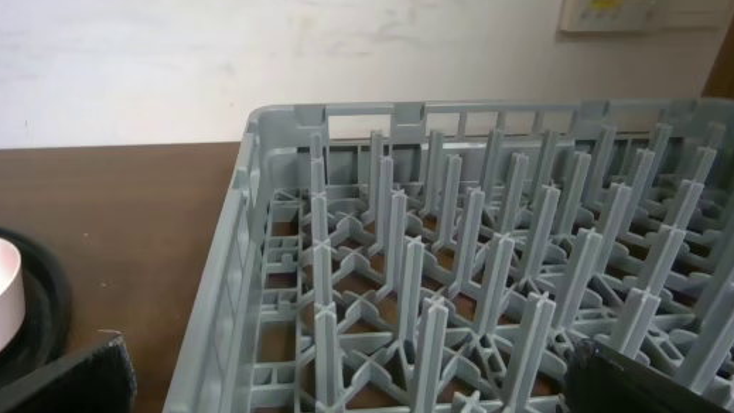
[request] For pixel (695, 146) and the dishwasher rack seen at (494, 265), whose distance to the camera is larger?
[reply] Pixel (695, 146) lies farther out.
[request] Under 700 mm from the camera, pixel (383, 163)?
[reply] Yes.
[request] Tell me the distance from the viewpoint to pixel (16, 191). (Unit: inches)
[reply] The camera is 19.0 in from pixel (16, 191).
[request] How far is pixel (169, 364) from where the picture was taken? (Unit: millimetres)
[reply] Somewhere near 301 mm.
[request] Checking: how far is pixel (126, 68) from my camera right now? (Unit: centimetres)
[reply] 54.1 cm or so.
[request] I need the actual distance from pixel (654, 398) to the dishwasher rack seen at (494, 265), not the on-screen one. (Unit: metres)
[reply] roughly 0.206 m
